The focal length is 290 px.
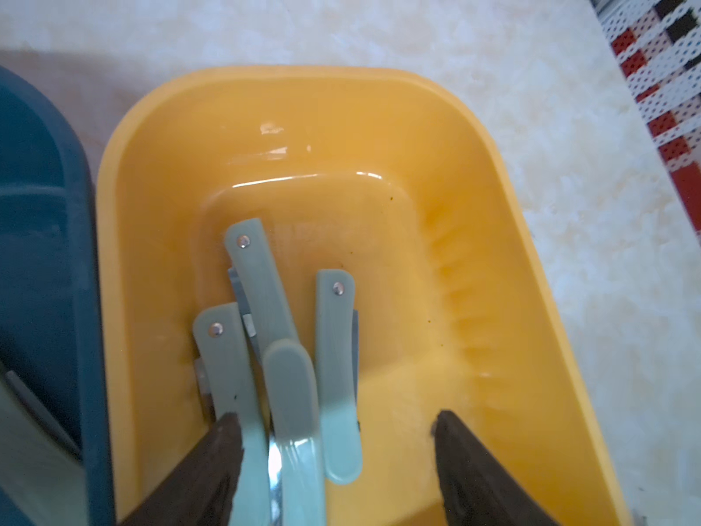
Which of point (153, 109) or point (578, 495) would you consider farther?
point (578, 495)

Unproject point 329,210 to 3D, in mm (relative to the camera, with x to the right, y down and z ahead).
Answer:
(-13, -30, 179)

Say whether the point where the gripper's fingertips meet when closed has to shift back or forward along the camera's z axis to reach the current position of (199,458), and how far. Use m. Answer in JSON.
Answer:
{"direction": "back", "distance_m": 0.024}

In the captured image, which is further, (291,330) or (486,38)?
(486,38)

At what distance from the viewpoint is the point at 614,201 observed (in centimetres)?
26.5

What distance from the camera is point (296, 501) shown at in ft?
0.426

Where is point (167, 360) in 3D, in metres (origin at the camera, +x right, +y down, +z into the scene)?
(-0.067, 0.033, 0.104)

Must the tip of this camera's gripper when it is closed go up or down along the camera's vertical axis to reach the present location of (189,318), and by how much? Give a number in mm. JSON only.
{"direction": "up", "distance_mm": 25}

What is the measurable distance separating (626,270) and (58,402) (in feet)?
1.225

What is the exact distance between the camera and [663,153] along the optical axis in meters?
0.361

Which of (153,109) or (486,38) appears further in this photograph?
(486,38)

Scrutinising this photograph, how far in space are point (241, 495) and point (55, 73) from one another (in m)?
0.227

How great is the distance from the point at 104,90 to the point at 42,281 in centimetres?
10.5

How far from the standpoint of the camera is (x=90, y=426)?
75mm

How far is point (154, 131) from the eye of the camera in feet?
0.340

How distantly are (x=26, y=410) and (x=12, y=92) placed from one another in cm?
11.2

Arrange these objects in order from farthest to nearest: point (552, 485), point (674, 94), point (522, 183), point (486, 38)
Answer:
point (674, 94)
point (486, 38)
point (522, 183)
point (552, 485)

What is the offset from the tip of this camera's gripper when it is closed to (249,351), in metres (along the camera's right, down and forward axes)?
(-0.045, -0.009, 0.047)

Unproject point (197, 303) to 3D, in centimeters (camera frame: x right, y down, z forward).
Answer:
(-7.6, 1.9, 14.4)

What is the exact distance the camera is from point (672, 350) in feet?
0.798

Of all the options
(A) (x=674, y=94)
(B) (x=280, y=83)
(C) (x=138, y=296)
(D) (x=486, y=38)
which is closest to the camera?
(C) (x=138, y=296)

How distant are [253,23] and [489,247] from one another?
20.8cm

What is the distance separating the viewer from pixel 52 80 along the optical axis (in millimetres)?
153

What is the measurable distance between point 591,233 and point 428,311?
0.547 feet

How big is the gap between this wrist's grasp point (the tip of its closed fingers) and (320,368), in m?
0.054

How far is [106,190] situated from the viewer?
0.291ft

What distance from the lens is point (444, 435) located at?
8.9 centimetres
